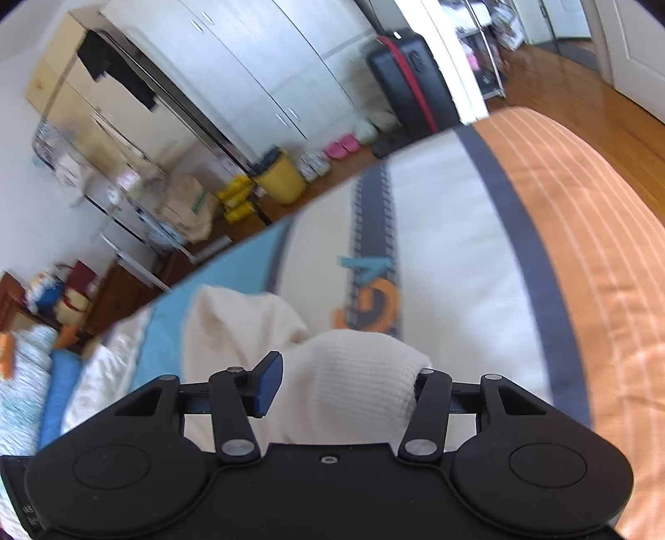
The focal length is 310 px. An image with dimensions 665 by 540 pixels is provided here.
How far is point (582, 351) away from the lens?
169 millimetres

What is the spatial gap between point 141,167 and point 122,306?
980mm

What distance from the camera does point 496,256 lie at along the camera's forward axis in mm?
258

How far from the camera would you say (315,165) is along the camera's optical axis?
5.091 feet

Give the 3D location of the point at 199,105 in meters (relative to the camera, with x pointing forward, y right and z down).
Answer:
(1.393, -0.708, -1.015)

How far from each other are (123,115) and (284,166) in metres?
1.193

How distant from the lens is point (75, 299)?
1.162 m

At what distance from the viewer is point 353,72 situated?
55.34 inches

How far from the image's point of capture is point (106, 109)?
135.5 cm

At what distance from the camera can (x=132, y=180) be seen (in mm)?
1232

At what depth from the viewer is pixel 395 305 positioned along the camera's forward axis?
0.298 meters

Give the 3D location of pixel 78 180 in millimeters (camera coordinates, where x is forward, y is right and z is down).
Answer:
(1342, -1514, -659)

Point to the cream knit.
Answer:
(357, 374)

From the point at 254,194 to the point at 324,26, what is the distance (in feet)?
3.503

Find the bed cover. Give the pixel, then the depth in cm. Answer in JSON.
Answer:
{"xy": [457, 249], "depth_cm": 29.0}

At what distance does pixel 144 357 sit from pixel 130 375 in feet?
0.241

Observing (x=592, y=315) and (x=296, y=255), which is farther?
(x=296, y=255)

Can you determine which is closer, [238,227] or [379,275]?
[379,275]

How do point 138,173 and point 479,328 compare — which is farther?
point 138,173
